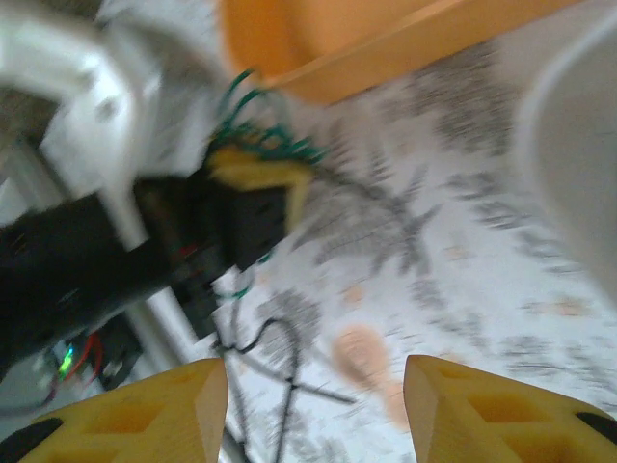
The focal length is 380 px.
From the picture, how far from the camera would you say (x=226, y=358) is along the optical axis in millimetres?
304

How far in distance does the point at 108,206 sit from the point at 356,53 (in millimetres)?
142

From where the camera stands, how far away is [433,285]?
0.226m

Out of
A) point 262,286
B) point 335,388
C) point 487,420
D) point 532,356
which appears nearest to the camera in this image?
point 487,420

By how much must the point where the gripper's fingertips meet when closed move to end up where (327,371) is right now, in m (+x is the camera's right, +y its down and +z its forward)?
(0.010, 0.060, 0.163)

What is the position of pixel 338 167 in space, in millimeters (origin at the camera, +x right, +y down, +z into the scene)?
(19, -45, 266)

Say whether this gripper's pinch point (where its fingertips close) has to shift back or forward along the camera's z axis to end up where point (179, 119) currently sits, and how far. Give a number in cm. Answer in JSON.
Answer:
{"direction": "forward", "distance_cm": 4.0}

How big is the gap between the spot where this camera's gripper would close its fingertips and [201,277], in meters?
0.084

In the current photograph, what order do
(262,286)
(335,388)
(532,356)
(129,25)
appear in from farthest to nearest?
(262,286), (335,388), (532,356), (129,25)

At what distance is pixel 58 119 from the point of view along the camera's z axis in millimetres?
484

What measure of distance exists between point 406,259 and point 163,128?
16.2 cm

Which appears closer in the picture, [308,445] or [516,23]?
[516,23]

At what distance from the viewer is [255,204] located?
0.582ft

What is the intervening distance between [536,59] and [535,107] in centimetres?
8.4

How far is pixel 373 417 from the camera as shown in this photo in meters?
0.237

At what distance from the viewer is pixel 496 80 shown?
8.57 inches

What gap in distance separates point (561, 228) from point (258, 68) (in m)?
0.207

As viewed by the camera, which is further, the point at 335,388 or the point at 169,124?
the point at 335,388

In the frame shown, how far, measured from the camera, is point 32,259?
0.145 m

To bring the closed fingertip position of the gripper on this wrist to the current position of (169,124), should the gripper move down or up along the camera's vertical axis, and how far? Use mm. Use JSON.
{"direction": "up", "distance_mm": 73}

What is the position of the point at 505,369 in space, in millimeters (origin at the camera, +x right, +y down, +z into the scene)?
(105, 75, 202)

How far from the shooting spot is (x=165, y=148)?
0.138 metres

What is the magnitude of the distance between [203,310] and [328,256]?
11.2cm

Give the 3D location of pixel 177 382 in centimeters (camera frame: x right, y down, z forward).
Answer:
(-2.8, 3.1, 7.7)

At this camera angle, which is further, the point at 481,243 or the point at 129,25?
the point at 481,243

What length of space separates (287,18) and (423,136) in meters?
0.152

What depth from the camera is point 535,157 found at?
0.487 ft
